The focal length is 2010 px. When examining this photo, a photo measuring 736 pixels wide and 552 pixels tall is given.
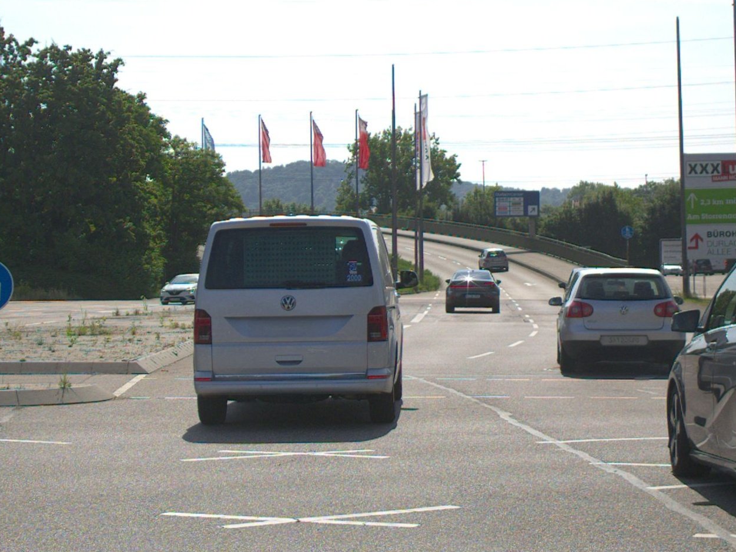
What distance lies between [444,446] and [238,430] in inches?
105

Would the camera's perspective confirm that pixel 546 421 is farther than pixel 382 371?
Yes

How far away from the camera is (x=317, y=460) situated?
49.1 feet

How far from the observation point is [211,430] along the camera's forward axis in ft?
59.5

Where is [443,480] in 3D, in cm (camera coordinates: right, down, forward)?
(50, 135, 1343)

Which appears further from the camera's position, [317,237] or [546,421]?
[546,421]

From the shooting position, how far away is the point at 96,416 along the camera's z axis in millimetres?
20058

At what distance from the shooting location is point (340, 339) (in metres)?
17.5

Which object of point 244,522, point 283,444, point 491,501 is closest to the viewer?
point 244,522

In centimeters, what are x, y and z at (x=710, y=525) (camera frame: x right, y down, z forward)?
(185, 134, 1097)

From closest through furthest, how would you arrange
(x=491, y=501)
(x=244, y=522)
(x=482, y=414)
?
(x=244, y=522) → (x=491, y=501) → (x=482, y=414)

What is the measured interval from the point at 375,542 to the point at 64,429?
8.25 meters

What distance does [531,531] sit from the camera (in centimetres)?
1081

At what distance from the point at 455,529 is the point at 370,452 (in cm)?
456

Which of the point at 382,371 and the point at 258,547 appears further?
the point at 382,371

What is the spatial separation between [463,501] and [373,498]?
0.60 metres

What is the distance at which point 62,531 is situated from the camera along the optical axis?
36.1 ft

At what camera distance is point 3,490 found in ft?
42.7

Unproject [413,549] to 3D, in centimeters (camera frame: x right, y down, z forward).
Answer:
(23, 138, 1023)

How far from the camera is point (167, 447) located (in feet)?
53.2

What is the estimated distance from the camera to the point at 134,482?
1341 centimetres

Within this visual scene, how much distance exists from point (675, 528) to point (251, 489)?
3184mm

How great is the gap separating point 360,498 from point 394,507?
23.7 inches
